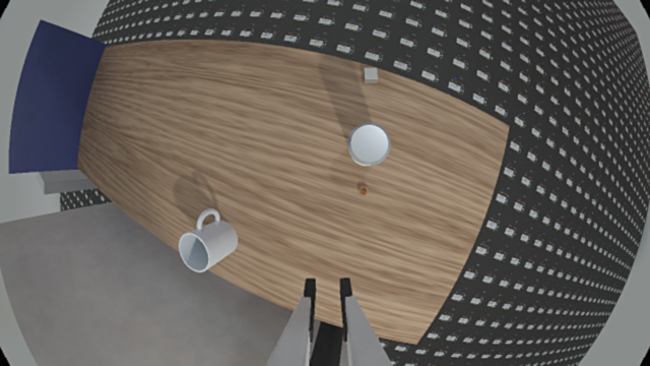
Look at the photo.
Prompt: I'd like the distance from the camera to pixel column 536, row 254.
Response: 111.2 cm

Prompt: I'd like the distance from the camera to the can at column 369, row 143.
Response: 26.6 cm

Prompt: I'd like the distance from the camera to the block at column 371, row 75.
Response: 36.3 cm

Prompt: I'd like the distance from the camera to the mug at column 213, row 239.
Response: 37.0 cm

